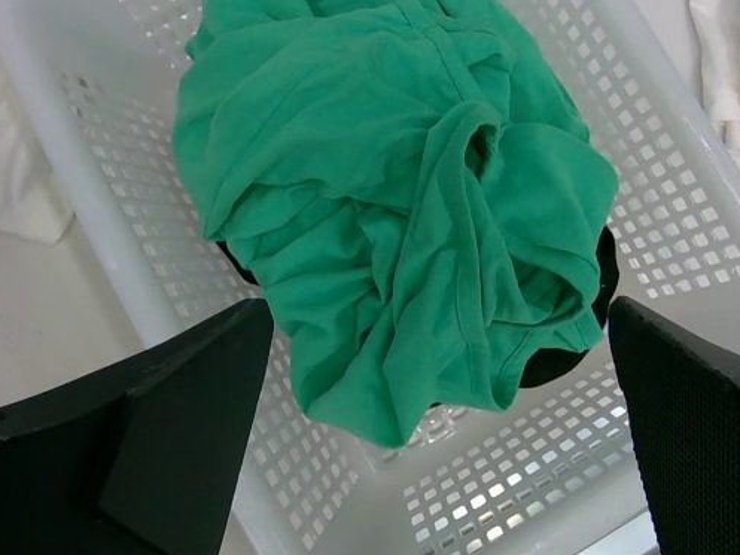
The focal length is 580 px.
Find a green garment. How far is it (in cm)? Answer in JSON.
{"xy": [384, 151], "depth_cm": 22.7}
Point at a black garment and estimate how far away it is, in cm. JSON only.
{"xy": [550, 363], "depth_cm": 30.6}
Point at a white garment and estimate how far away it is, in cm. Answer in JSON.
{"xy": [0, 180], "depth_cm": 32.2}
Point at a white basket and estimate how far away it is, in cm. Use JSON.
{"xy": [477, 511], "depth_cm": 27.3}
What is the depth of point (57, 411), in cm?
7.8
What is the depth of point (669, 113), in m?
0.27
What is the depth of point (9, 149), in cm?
31.9
